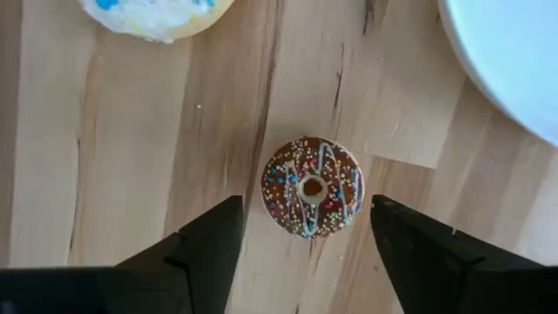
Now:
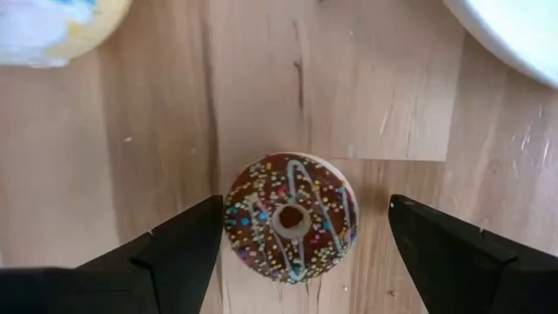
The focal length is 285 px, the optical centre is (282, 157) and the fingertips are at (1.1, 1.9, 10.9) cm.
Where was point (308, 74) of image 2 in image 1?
[344, 83]
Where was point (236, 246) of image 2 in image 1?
[269, 198]
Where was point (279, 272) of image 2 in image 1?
[297, 225]
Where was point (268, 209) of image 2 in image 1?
[298, 175]
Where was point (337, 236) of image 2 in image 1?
[346, 205]
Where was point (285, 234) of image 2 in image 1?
[305, 199]
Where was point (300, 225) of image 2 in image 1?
[318, 195]
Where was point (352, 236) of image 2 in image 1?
[357, 208]
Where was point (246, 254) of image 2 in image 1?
[275, 205]
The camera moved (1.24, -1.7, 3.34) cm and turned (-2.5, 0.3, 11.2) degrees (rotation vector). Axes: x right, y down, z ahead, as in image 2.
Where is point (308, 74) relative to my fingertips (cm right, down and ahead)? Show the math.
Match in image 1: (344, 83)
Lens distortion: small
Corrected for the turn = (344, 83) rotated by (2.5, -0.3, -11.2) degrees = (326, 59)
Parallax in x = 326 - 308 = 18 px
Pixels from centre = 326 - 282 = 44 px
Depth = (focal length · move right - pixels from centre · move ahead) / parallax = (285 · 1.24 - 44 · 3.34) / 18 = (353.4 - 146.96) / 18 = 206.44 / 18 = 11.5 cm
Right of the camera = (x - centre x) · depth / focal length = (308 - 282) · 11.5 / 285 = 1.0 cm
Down from the camera = (y - centre y) · depth / focal length = (74 - 157) · 11.5 / 285 = -3.3 cm
From the fingertips = (right, down, depth) - fingertips = (1.0, -3.3, 11.5) - (1.1, 1.9, 10.9) = (-0.1, -5.2, 0.6) cm
Between the fingers? no
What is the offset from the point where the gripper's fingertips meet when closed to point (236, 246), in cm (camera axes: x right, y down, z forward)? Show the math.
Match in image 1: (269, 198)
Lens distortion: small
Corrected for the turn = (269, 198) rotated by (2.5, -0.3, -11.2) degrees = (275, 187)
Parallax in y = 187 - 246 = -59 px
Pixels from centre = 187 - 157 = 30 px
Depth = (focal length · move down - pixels from centre · move ahead) / parallax = (285 · (-1.7) - 30 · 3.34) / (-59) = (-484.5 - 100.2) / (-59) = -584.7 / (-59) = 9.9 cm
Right of the camera = (x - centre x) · depth / focal length = (236 - 282) · 9.9 / 285 = -1.6 cm
Down from the camera = (y - centre y) · depth / focal length = (246 - 157) · 9.9 / 285 = 3.1 cm
From the fingertips = (right, down, depth) - fingertips = (-1.6, 3.1, 9.9) - (1.1, 1.9, 10.9) = (-2.7, 1.2, -1.0) cm
Between the fingers? maybe
